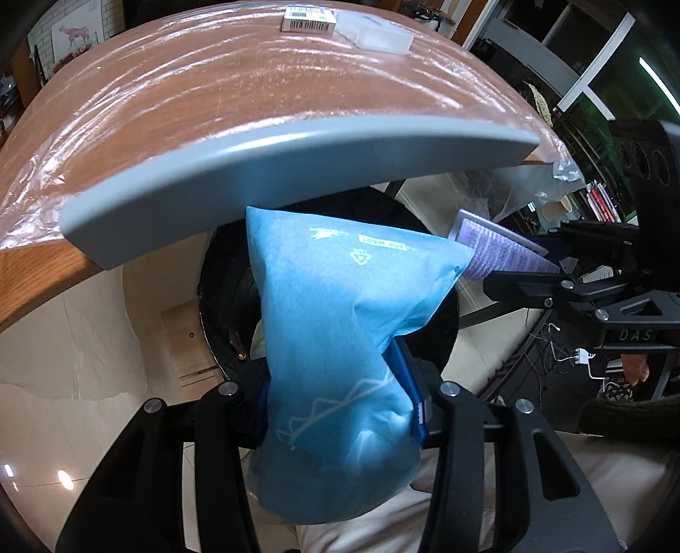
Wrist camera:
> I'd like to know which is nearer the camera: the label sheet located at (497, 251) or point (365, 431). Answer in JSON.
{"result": "point (365, 431)"}
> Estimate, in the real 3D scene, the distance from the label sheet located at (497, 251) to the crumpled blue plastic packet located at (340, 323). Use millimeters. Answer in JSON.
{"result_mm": 110}
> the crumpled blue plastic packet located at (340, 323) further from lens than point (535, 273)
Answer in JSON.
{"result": false}
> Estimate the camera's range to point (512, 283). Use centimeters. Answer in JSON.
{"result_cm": 11}
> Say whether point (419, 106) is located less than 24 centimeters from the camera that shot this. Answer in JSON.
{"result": true}
